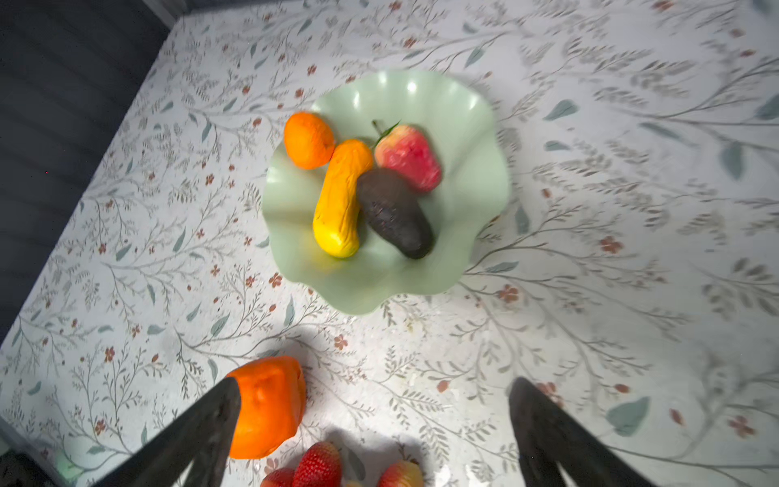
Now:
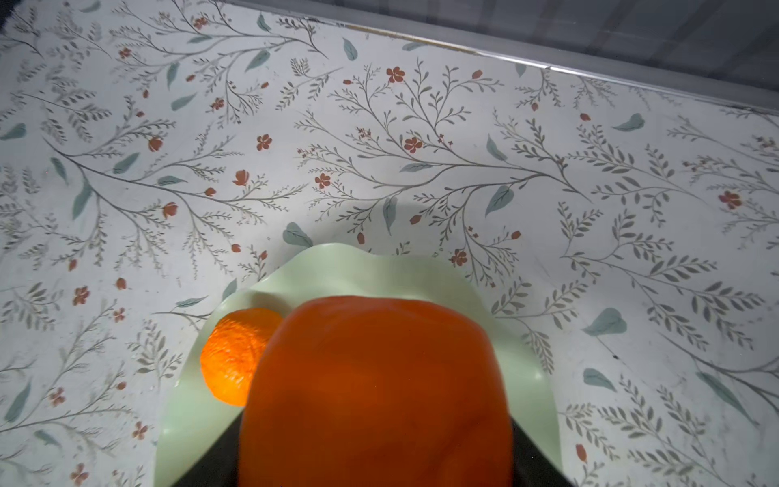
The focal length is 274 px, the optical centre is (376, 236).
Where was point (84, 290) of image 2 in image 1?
[211, 176]
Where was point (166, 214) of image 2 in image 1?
[255, 125]
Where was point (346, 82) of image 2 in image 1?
[361, 20]
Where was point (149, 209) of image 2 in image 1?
[245, 124]
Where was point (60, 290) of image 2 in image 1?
[197, 179]
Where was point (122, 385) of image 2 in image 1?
[236, 220]
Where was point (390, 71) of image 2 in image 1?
[390, 5]
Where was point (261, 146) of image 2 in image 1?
[309, 72]
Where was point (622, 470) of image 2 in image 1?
[577, 196]
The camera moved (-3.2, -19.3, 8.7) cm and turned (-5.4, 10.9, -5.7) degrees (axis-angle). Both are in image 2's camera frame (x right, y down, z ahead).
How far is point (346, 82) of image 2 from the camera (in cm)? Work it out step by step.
In image 1: (361, 20)
Lens distortion: small, but non-square pixels can throw off triangulation
Estimated depth ≈ 27.9 cm
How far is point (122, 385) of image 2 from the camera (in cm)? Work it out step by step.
In image 1: (236, 220)
Lens distortion: small, but non-square pixels can throw off triangulation
Estimated depth ≈ 23.0 cm
